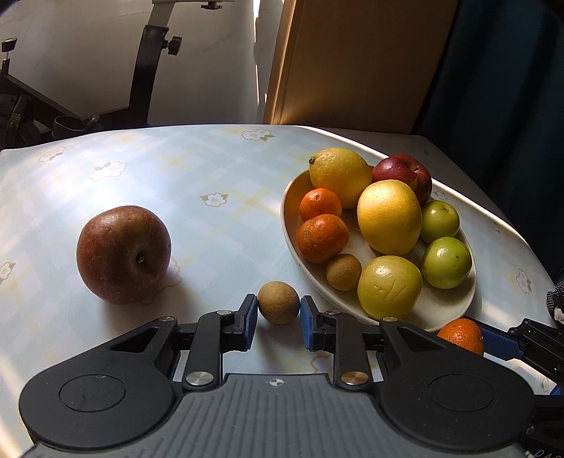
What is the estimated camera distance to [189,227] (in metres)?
0.210

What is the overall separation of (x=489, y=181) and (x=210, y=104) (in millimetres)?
908

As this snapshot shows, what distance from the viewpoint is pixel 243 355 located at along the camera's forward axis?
0.151m

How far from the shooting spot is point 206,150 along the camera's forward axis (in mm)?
294

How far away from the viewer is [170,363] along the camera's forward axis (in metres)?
0.076

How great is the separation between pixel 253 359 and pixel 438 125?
0.576 m

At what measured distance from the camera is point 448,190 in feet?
1.117

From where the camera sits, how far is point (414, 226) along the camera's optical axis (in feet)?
0.611

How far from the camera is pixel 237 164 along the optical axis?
282mm

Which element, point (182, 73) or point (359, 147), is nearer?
point (359, 147)

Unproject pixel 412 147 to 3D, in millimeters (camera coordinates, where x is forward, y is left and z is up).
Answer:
(427, -248, 174)

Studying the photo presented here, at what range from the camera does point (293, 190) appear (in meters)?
0.226

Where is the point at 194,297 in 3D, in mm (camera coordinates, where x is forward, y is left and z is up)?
(171, 59, -40)

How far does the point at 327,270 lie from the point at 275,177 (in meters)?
0.134

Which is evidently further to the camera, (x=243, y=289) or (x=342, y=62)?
(x=342, y=62)

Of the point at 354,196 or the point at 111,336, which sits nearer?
the point at 111,336

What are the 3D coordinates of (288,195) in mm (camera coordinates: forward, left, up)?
(218, -7, 37)

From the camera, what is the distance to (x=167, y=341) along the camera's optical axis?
7.8 centimetres

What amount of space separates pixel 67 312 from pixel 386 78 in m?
0.541

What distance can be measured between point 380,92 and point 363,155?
0.555 ft

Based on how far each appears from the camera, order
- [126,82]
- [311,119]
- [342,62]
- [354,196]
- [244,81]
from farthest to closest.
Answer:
[126,82], [244,81], [311,119], [342,62], [354,196]

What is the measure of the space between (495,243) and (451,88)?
0.342 metres

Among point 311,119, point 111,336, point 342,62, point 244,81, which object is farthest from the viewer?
point 244,81
